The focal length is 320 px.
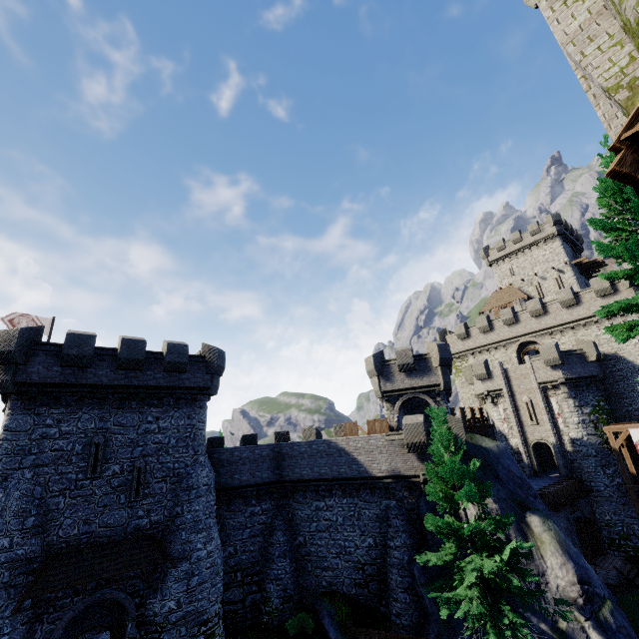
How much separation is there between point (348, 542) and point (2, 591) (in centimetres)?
1730

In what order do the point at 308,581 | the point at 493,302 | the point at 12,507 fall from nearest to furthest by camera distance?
the point at 12,507 < the point at 308,581 < the point at 493,302

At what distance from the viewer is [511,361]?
37.7m

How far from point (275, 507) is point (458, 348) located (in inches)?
1216

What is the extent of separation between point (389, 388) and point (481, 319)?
2096 centimetres

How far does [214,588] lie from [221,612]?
1.54 metres

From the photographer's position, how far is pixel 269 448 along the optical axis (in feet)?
78.5

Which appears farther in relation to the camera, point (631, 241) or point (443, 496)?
point (443, 496)

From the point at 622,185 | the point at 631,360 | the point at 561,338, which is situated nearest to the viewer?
the point at 622,185

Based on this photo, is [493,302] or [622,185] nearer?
[622,185]

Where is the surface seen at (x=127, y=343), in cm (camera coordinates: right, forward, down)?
(-1135, 1886, 144)

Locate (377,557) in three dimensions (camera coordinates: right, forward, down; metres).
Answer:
(3.67, 20.09, 14.98)

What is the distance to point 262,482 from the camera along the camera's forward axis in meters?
22.9

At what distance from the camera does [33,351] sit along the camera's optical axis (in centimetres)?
1658

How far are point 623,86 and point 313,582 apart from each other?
27.0 m

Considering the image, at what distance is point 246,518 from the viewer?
22219 millimetres

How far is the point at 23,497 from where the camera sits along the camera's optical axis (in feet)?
48.6

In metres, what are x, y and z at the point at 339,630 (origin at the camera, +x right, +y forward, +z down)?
(1.15, 18.02, 17.54)

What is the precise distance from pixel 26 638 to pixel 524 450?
122 feet

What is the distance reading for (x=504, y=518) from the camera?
577 inches

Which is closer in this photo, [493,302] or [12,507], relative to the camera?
[12,507]

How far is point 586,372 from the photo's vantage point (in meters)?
29.8

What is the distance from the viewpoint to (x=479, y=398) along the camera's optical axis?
124ft
